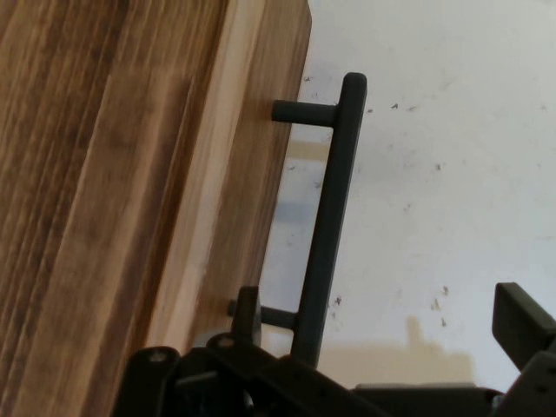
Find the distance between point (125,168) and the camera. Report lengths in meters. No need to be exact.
0.26 m
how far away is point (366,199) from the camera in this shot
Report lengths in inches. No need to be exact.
15 in
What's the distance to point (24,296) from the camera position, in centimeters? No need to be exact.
26 cm
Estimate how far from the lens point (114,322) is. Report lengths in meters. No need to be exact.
0.25 m
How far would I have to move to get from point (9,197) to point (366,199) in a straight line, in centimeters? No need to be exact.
22 cm
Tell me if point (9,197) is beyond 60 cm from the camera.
no
